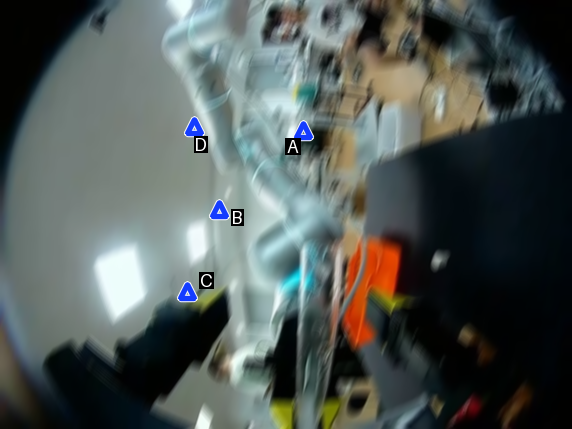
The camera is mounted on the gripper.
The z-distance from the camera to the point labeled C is 2.50 metres.
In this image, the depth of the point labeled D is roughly 2.61 metres.
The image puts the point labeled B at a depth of 3.85 metres.
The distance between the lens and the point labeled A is 4.06 metres.
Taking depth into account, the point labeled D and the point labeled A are 2.46 metres apart.
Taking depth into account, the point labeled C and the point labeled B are 1.93 metres apart.
